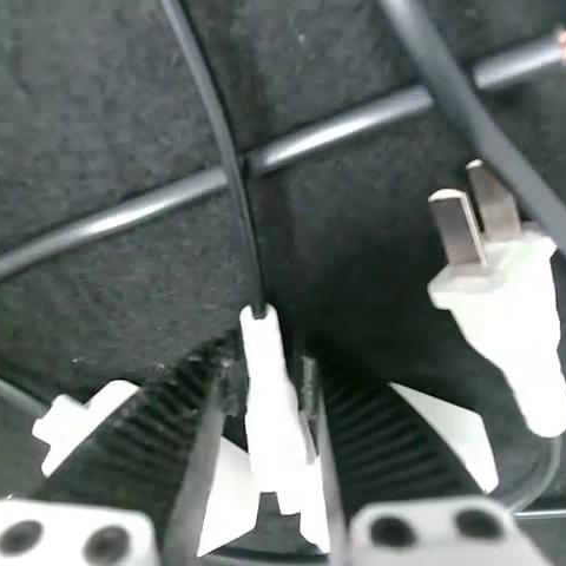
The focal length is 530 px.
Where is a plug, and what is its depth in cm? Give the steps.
Position in the image: (497, 288)
Endpoints: (465, 337), (551, 271)
Apparent span = √((551 - 465)² + (337 - 271)²) = 108 px
Actual span ≈ 1.8 cm
Depth = focal length × actual span / apparent span = 530 × 1.8 / 108 = 8.8 cm
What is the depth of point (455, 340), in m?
0.117
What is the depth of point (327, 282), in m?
0.109
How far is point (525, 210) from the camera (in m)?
0.089
